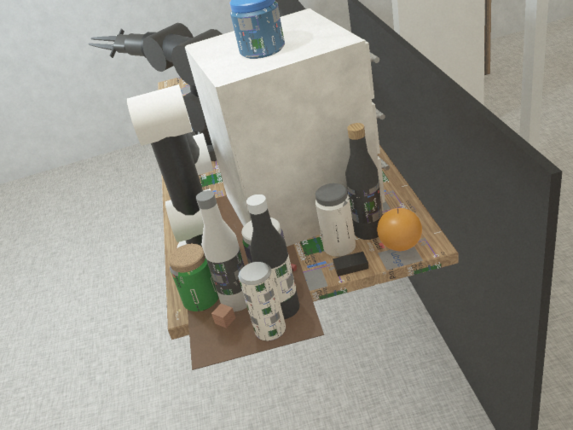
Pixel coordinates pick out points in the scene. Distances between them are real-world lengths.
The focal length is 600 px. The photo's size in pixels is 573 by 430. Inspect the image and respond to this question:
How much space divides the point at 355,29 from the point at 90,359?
1.514 m

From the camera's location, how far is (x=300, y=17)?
1.204 meters

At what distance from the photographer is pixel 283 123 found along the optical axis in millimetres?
1059

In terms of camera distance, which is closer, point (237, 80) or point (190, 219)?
point (237, 80)

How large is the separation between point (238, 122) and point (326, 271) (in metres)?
0.319

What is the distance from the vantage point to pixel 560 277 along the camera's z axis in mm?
2120

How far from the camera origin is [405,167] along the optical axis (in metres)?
1.904

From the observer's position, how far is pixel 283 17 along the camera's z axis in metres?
1.223

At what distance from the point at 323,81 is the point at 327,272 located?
0.346 metres

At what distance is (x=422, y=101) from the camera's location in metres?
1.582

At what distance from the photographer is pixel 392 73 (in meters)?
1.778

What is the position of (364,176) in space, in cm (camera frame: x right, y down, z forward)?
(14.1, -7.0, 109.3)

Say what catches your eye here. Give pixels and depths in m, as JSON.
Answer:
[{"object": "can", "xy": [262, 300], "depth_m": 0.943}, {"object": "jar", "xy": [335, 219], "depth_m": 1.090}, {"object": "bottle", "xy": [272, 254], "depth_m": 0.955}]

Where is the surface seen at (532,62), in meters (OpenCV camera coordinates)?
(0.948, -0.587, 2.340)

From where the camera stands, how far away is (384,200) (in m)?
1.242

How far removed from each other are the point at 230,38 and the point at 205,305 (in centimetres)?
51.7

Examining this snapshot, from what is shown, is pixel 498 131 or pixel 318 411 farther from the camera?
pixel 318 411

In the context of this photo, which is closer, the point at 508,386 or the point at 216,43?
the point at 216,43
